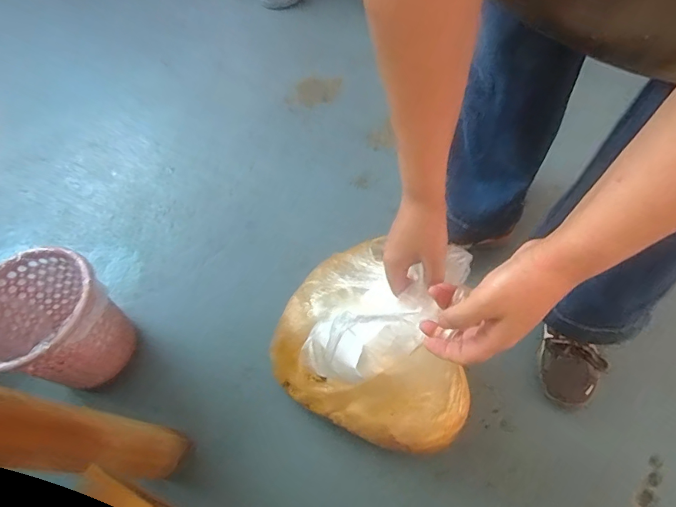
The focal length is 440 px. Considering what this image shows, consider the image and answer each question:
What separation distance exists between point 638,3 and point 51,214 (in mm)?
1178

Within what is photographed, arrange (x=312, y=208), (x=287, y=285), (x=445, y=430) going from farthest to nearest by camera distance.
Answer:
(x=312, y=208)
(x=287, y=285)
(x=445, y=430)

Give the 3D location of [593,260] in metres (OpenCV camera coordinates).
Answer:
(0.190, 0.005, 0.324)

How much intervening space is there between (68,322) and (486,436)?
690 mm

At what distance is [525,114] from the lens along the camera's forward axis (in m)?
0.605

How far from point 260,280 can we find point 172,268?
20.0 cm

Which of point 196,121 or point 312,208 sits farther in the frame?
point 196,121

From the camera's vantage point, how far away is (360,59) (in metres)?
1.221

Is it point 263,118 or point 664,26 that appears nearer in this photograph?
point 664,26

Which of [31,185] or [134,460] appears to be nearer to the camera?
[134,460]

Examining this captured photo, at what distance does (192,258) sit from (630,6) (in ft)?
2.749

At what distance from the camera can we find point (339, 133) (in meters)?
1.126

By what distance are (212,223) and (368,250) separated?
49.7cm

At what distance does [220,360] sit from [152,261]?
302 mm

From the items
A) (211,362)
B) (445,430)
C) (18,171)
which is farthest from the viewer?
(18,171)

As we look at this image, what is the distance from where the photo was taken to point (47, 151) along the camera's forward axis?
3.969 feet

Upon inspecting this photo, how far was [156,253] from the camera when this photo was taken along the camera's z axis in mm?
979

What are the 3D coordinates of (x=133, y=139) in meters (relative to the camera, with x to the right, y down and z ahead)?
(-0.551, -0.310, 1.187)

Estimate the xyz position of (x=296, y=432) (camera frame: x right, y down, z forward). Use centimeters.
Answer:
(-7.2, 31.2, 76.6)

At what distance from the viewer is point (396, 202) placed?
1040mm

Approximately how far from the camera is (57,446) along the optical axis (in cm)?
55.2

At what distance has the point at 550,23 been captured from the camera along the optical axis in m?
0.434

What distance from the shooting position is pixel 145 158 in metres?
1.147
